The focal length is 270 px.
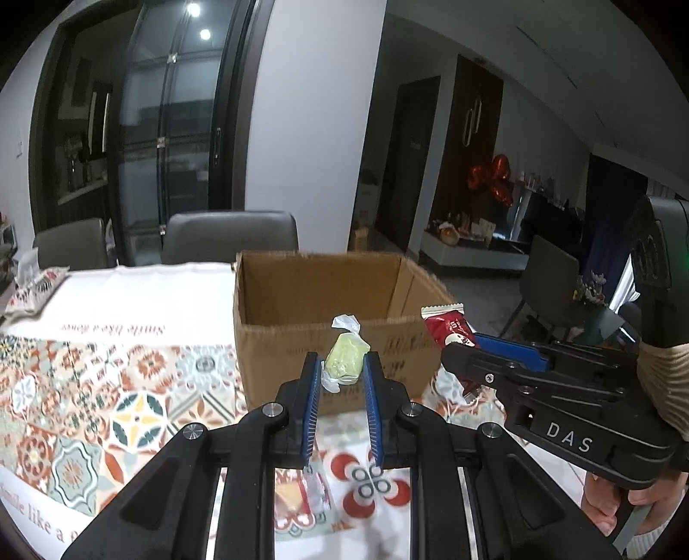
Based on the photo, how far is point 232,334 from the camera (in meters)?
0.402

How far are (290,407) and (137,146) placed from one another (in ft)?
5.318

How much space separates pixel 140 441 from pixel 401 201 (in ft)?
10.492

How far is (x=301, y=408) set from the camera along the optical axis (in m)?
0.084

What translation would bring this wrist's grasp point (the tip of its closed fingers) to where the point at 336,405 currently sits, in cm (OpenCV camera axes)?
(-0.6, 9.6, 15.8)

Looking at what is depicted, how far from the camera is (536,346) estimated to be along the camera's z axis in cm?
13.6

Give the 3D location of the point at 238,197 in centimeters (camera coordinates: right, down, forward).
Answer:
(-52.3, -48.2, 121.2)

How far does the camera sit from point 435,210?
241.7 centimetres

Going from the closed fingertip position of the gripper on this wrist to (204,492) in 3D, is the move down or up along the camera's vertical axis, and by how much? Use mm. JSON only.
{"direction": "down", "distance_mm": 22}

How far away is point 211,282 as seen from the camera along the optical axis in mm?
523

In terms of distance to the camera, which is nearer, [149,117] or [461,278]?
[149,117]

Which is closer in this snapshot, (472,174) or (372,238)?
(472,174)

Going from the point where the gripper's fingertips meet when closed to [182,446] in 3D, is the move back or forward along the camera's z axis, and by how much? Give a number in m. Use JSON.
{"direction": "back", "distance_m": 0.073}

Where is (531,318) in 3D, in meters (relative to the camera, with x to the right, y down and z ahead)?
(1.525, 0.206, 1.727)

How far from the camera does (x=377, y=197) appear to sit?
11.391 ft

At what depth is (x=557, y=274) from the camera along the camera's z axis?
1.023 metres

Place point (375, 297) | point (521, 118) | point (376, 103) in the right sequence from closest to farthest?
1. point (375, 297)
2. point (521, 118)
3. point (376, 103)

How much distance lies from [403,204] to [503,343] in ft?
10.043

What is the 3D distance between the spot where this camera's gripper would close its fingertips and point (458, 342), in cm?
7.0

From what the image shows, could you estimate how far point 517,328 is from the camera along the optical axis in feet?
5.939

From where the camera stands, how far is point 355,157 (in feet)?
4.171

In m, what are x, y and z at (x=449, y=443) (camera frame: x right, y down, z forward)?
(0.031, 0.044, 0.064)

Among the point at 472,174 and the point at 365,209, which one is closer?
the point at 472,174

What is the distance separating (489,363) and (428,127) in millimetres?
2946

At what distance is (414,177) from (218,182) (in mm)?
2185

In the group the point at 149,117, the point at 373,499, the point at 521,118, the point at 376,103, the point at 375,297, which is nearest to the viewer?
the point at 373,499

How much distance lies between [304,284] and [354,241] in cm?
125.0
